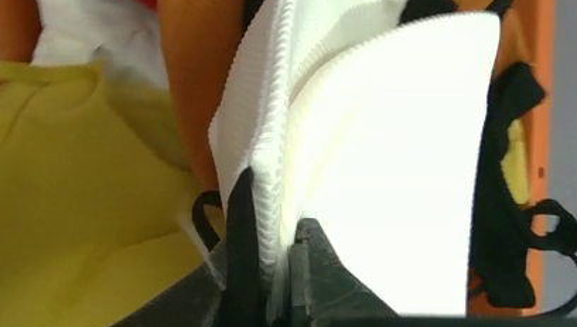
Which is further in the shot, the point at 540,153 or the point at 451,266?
the point at 540,153

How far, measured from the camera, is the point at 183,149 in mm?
200

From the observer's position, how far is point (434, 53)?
172 mm

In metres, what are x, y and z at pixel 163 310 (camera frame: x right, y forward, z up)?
(-0.018, 0.088, -0.021)

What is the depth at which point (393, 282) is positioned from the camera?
16.7 centimetres

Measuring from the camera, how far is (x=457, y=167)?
181mm

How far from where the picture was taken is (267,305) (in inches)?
4.22

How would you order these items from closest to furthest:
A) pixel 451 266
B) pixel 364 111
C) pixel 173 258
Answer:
pixel 364 111, pixel 451 266, pixel 173 258

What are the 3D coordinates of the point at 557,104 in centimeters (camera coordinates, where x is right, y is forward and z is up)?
(18.8, 42.0, 4.1)

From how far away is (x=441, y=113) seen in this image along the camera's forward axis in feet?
0.575

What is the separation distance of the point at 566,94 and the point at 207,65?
315 millimetres

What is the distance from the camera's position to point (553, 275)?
0.458 meters

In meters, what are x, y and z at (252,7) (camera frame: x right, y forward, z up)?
(-0.010, 0.178, 0.045)

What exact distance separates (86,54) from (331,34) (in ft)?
0.311

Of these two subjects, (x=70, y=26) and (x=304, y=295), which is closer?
(x=304, y=295)

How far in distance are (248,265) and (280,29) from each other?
59 mm

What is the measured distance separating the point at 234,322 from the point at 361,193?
0.069m

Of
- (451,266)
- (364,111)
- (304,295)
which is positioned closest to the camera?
(304,295)

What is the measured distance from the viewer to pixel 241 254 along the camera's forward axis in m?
0.107

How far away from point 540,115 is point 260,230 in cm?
22.4

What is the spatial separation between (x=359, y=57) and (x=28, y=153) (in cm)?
10.4

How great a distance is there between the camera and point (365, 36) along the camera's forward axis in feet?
0.557

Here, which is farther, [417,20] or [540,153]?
[540,153]
